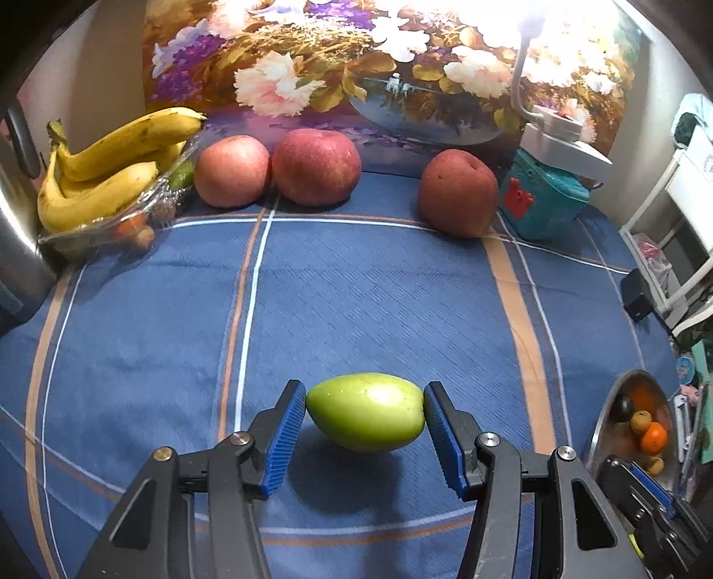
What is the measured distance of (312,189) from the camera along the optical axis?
20.0 cm

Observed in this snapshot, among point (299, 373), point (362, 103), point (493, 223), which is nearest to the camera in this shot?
point (299, 373)

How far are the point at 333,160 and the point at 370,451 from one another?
0.649 feet

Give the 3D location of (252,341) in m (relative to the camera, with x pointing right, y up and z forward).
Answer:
(-0.067, -0.017, 0.160)

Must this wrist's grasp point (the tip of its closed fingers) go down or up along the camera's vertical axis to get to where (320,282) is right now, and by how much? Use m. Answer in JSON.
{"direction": "up", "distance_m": 0.056}

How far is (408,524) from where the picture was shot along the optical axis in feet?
0.388

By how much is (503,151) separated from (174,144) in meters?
0.330

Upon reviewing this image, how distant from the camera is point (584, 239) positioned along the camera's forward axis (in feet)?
0.941

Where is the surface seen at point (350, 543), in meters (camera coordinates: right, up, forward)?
(-0.006, -0.125, 0.110)

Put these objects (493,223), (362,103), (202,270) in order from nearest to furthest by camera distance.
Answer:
(202,270), (362,103), (493,223)

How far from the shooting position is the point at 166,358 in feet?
0.472

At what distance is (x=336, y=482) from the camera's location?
12.8cm

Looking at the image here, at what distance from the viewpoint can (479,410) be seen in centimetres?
15.5

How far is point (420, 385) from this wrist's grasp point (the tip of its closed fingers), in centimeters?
4.7

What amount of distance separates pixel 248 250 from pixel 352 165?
0.351 ft

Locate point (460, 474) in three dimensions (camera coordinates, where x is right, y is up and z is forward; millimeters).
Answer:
(27, -44, 62)

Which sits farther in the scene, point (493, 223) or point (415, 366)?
point (493, 223)

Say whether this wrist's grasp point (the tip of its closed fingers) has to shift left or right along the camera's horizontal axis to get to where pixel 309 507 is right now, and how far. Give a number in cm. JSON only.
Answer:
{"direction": "left", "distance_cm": 2.7}

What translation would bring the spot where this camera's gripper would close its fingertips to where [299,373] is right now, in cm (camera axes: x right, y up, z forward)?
(-3.6, 0.0, 2.5)

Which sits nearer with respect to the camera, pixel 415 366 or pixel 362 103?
pixel 415 366

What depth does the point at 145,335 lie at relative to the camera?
148mm

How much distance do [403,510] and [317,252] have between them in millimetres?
182

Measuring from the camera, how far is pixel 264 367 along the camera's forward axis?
0.503ft

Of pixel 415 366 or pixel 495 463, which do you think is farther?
pixel 415 366

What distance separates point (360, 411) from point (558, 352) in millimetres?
187

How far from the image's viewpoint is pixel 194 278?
174 millimetres

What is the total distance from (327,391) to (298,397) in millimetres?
12
